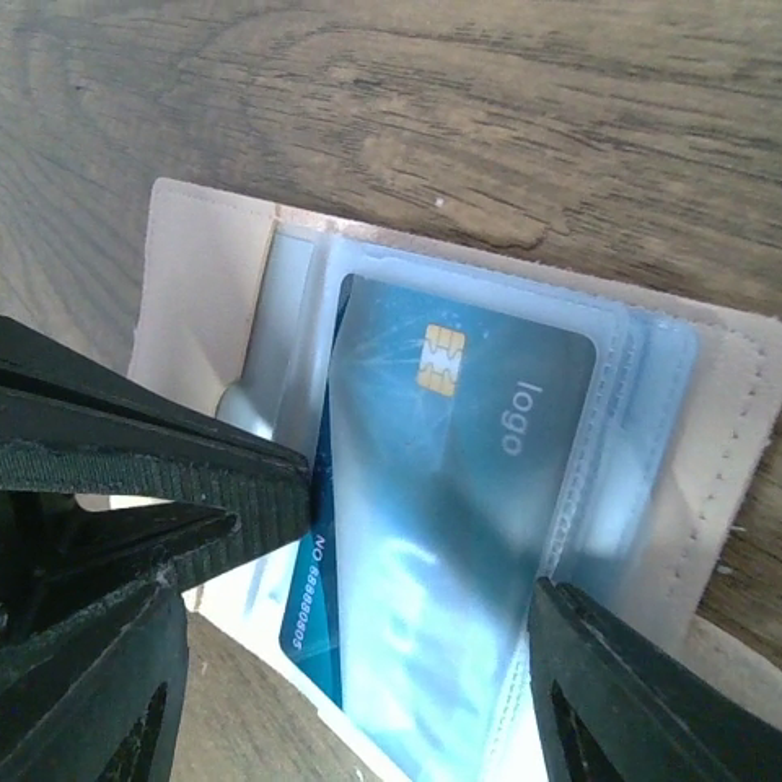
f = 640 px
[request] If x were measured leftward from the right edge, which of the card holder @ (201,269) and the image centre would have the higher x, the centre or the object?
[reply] the object
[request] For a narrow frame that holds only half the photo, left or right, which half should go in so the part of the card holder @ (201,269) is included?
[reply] left
